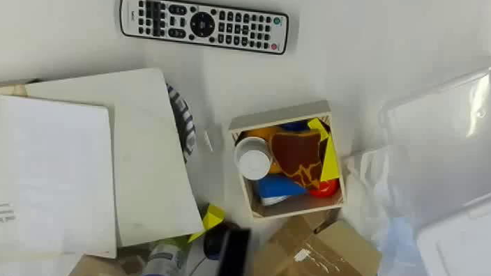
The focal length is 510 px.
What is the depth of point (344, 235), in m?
0.719
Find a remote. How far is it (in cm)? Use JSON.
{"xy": [164, 19], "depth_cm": 62.6}
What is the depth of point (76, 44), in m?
0.654
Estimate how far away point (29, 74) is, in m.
0.668
